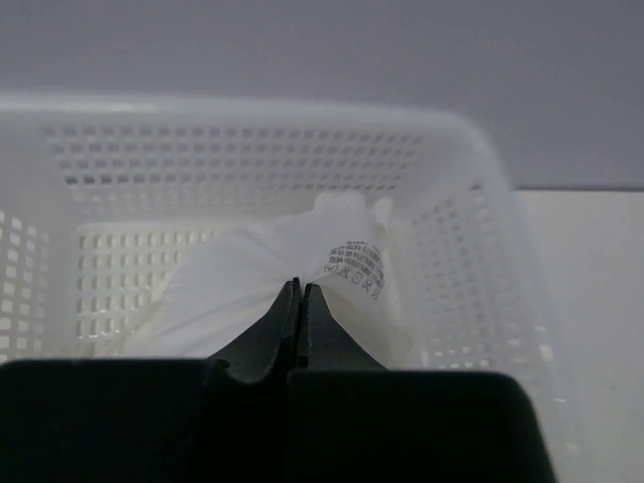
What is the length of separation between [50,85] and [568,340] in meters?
0.49

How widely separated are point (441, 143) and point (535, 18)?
0.605 ft

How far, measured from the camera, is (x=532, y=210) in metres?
0.39

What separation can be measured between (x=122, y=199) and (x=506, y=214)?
262 millimetres

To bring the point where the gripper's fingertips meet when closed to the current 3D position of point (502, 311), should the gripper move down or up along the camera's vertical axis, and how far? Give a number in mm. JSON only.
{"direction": "down", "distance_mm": 29}

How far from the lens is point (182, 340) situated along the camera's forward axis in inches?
9.87

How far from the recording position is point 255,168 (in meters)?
0.27

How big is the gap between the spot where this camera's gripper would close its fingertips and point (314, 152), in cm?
14.3

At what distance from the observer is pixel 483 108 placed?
14.49 inches

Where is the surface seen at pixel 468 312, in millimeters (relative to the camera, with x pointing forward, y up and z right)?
(291, -51, 110)

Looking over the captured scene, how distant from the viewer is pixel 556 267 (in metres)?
0.38

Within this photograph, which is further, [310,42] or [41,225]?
[310,42]

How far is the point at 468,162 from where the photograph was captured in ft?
0.93

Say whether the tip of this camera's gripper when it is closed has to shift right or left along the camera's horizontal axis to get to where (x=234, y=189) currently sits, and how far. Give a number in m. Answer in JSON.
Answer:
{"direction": "left", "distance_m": 0.055}

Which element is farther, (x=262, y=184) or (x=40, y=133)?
(x=262, y=184)

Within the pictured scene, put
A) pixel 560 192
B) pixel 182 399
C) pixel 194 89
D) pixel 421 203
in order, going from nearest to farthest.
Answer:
pixel 182 399, pixel 421 203, pixel 194 89, pixel 560 192

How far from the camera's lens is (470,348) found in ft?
0.94

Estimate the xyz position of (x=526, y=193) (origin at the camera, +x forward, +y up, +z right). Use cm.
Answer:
(39.6, 5.1, 20.9)

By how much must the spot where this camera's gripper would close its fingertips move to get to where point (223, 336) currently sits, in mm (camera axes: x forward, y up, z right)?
(95, -40, -54)

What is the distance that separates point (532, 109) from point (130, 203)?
0.36 m

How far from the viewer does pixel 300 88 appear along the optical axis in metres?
0.36

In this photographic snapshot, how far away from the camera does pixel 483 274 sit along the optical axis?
283 millimetres

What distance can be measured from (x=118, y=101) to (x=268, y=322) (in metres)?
0.18

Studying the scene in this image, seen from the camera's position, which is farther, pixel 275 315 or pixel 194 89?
pixel 194 89

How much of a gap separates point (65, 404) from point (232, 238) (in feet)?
0.82

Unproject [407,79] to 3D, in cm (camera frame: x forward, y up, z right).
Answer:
(36.3, 15.2, 8.0)

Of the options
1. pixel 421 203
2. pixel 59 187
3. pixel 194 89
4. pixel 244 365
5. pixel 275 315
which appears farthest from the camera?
pixel 194 89
